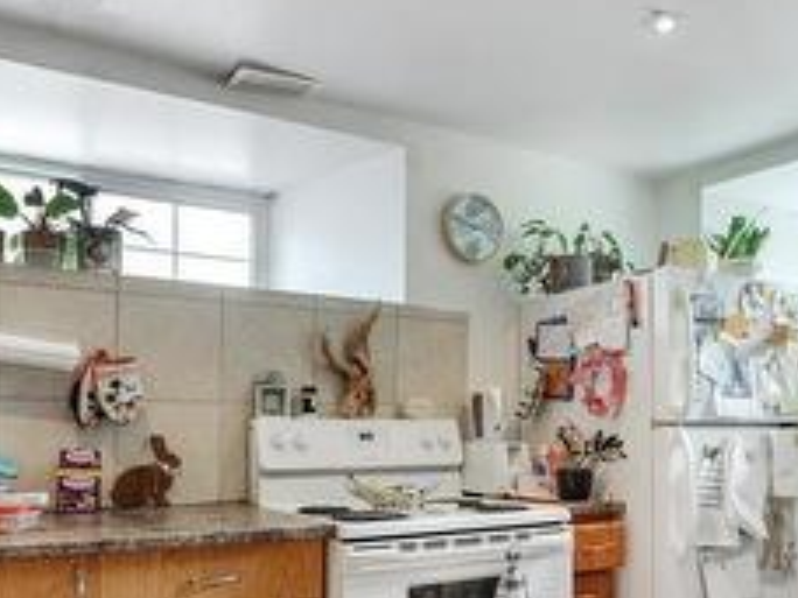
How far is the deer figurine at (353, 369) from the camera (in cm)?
284.4
